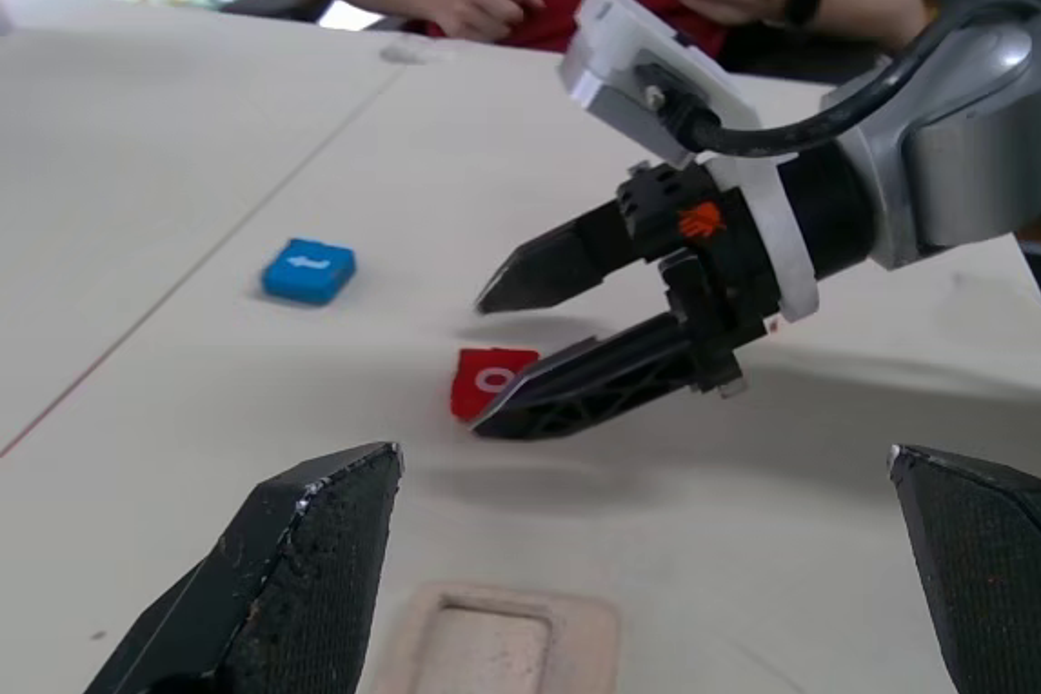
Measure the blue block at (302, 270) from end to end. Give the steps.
Physical size ≈ 3.2 cm
Edges: (272, 264), (347, 279)
Apparent size = √((347 - 272)² + (279 - 264)²) = 76 px
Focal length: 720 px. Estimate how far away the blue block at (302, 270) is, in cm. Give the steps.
Distance = focal length · physical size / apparent size = 720 · 3.2 / 76 = 30.3 cm
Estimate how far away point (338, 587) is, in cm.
7.8
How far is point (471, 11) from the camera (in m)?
0.642
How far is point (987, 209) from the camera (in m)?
0.206
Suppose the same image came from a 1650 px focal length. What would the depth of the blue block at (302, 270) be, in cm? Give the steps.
Distance = focal length · physical size / apparent size = 1650 · 3.2 / 76 = 69.5 cm
